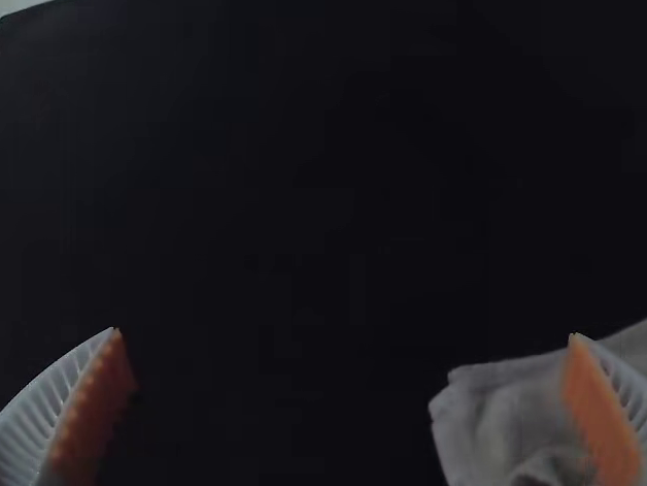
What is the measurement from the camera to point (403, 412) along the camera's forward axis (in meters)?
0.274

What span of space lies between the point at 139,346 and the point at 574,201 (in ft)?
0.986

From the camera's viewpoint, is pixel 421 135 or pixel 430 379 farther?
pixel 421 135

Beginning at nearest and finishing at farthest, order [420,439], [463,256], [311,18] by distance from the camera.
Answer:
[420,439] → [463,256] → [311,18]

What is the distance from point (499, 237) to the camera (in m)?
0.346

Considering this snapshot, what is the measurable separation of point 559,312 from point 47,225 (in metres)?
0.331

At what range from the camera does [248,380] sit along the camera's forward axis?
0.281m

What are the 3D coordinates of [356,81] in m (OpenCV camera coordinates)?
(0.026, -0.130, 0.440)

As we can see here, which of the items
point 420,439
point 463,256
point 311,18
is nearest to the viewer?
point 420,439

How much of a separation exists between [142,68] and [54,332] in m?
0.256

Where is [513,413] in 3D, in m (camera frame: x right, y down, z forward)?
(0.098, 0.088, 0.270)

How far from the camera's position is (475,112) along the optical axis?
1.371 ft

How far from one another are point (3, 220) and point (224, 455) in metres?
0.230

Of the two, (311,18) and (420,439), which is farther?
(311,18)

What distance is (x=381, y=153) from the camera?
38.9 cm

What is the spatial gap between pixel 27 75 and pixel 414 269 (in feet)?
1.320

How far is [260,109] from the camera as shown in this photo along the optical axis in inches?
16.25

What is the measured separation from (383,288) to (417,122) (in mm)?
151

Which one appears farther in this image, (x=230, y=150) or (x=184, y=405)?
(x=230, y=150)

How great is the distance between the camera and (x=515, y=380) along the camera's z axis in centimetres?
28.2

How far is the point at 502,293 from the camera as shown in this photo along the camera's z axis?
0.320 m

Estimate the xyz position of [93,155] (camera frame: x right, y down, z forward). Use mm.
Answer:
(-169, -64, 378)

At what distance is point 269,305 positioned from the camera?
309 millimetres
